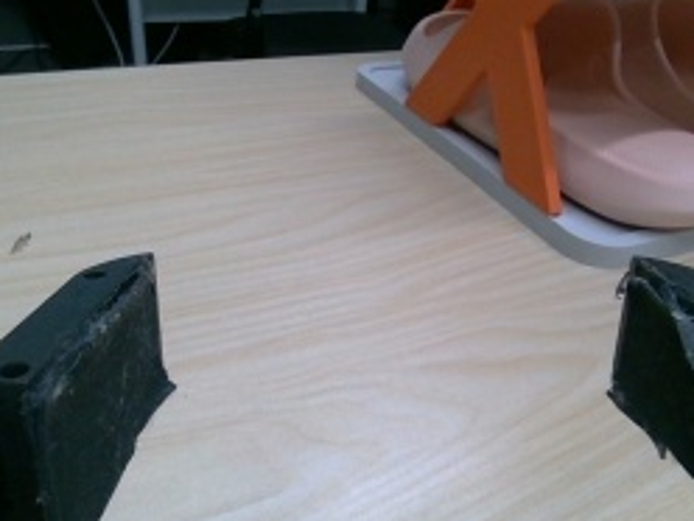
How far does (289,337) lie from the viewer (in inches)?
8.96

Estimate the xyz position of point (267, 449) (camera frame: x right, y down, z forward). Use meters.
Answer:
(-0.025, 0.058, 0.186)

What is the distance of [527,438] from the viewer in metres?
0.20

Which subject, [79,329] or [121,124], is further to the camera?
[121,124]

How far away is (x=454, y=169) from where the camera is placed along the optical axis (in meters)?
0.35

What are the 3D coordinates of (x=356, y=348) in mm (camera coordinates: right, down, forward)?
(4, 33, 225)

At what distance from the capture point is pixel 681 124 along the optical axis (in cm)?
35.9

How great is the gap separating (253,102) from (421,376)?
0.27 metres

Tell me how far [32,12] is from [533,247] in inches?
86.01

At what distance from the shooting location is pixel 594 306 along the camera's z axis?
259 mm

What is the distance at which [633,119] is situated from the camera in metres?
0.33

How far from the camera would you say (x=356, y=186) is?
1.075 feet

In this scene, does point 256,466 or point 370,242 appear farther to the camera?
point 370,242

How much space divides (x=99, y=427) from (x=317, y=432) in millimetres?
122

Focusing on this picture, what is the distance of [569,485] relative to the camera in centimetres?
18.4

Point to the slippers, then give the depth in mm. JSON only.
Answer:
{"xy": [642, 135], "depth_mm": 305}

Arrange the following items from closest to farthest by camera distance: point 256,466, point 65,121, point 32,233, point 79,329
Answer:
point 79,329
point 256,466
point 32,233
point 65,121
